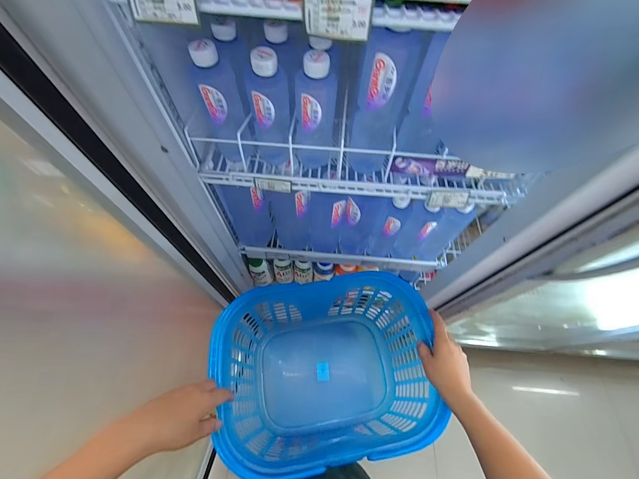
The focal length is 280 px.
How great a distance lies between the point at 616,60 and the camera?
1.016 feet

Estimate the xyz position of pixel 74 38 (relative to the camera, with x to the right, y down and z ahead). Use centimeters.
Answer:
(-21.2, -17.4, 24.1)

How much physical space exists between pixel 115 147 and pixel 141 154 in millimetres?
26

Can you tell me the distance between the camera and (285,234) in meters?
0.691

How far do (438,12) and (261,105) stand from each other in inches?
8.81

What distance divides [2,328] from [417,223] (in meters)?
0.907

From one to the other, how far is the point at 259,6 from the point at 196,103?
0.237 meters

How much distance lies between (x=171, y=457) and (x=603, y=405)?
164.5 cm

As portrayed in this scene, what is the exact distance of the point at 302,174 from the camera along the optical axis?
1.621 ft

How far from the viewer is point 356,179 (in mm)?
489

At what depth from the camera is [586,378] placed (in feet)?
4.018

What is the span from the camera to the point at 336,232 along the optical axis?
0.698 metres

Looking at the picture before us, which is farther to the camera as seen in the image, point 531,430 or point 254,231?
point 531,430

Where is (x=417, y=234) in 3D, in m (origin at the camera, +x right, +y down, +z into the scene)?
(0.215, -0.011, 0.609)

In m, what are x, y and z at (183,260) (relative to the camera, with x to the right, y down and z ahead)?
(-0.246, 0.039, 0.503)

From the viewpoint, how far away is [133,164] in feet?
1.170

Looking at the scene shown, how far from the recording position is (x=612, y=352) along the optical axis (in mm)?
1464

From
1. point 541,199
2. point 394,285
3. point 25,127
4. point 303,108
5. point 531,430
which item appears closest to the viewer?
point 25,127

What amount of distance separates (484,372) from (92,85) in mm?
1964

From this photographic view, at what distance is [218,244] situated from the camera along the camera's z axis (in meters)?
0.624

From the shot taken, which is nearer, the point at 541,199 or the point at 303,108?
the point at 303,108

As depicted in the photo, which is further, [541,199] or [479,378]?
[479,378]

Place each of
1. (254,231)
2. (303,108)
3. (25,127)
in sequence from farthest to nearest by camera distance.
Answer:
(254,231), (303,108), (25,127)
